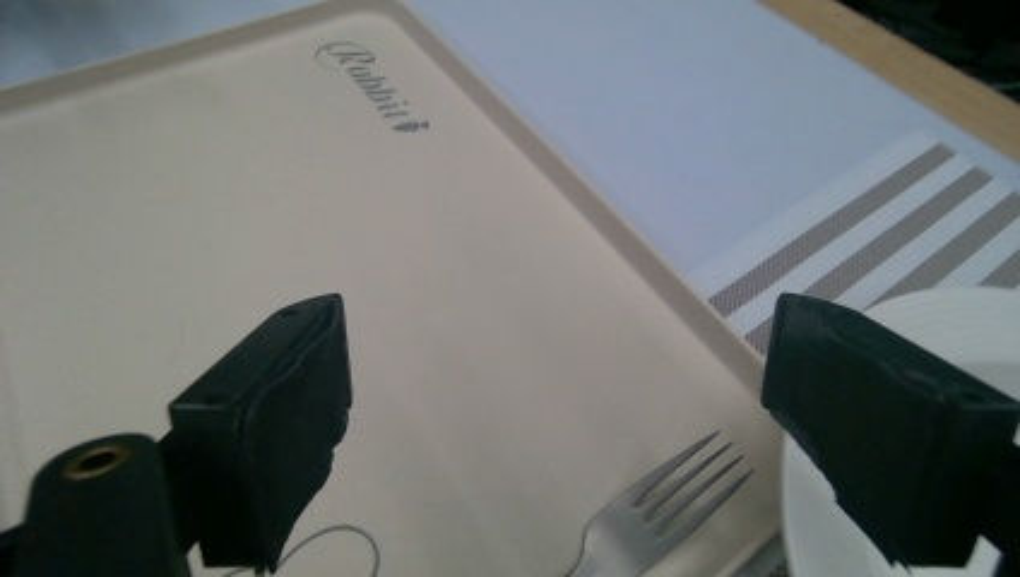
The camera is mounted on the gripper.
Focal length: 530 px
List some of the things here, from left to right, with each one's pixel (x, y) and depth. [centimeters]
1. beige tray: [520, 357], 22.1 cm
2. silver fork: [650, 518], 18.8 cm
3. striped placemat: [917, 215], 28.2 cm
4. white plate: [977, 330], 20.3 cm

